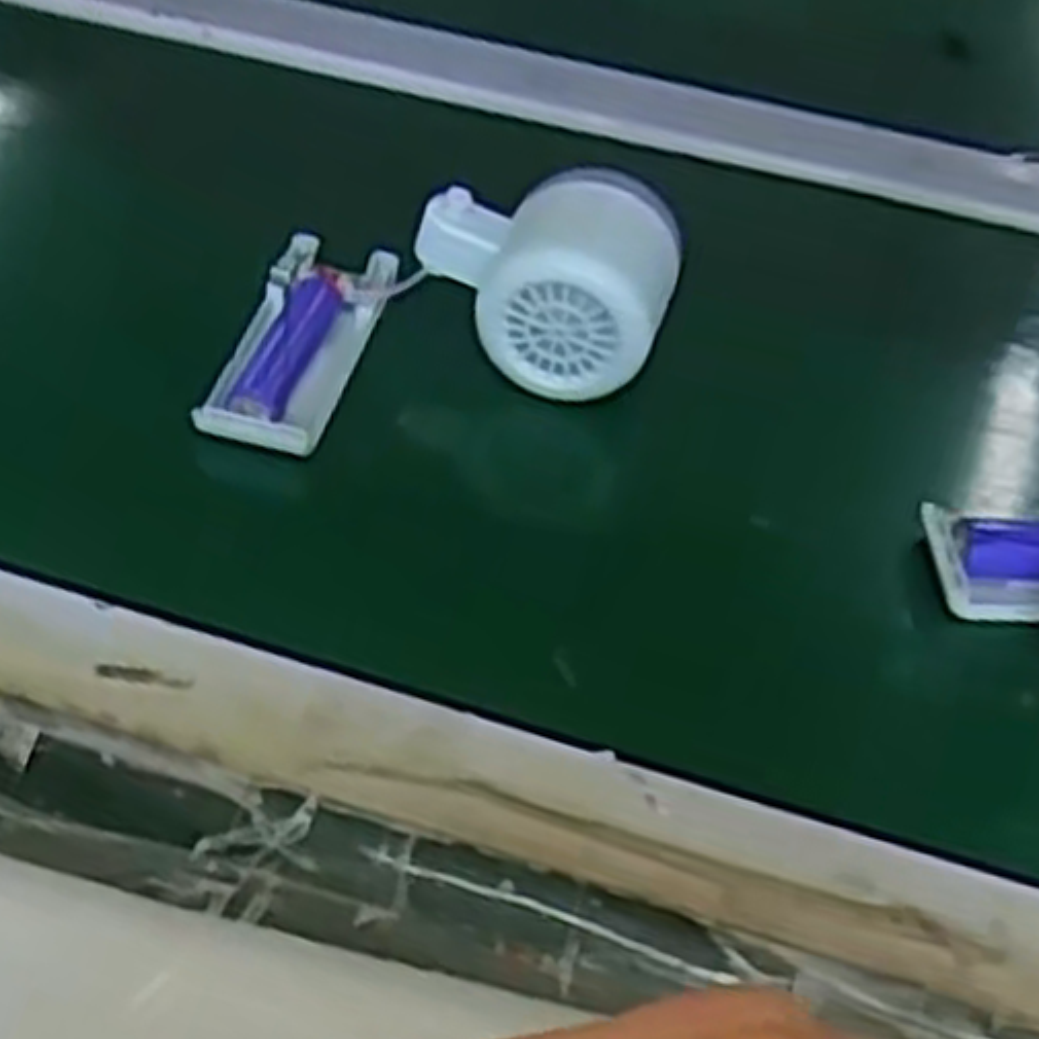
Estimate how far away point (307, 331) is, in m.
0.501
